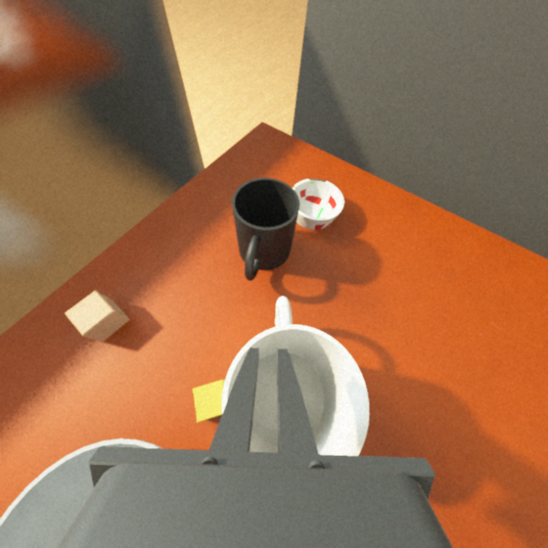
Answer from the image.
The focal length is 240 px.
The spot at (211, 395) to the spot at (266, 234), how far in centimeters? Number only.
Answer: 16.9
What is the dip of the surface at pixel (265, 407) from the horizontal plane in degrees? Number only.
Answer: 0
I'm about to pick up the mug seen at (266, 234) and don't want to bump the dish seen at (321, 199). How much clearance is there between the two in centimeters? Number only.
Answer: 2.1
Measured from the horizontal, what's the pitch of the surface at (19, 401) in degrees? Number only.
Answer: 0
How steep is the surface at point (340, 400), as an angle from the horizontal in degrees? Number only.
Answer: 89
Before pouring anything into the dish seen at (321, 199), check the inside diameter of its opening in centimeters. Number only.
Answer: 7.1
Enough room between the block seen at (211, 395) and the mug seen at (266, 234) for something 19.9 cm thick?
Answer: No
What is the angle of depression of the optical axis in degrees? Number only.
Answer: 64
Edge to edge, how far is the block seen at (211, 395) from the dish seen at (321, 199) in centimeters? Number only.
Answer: 22.5
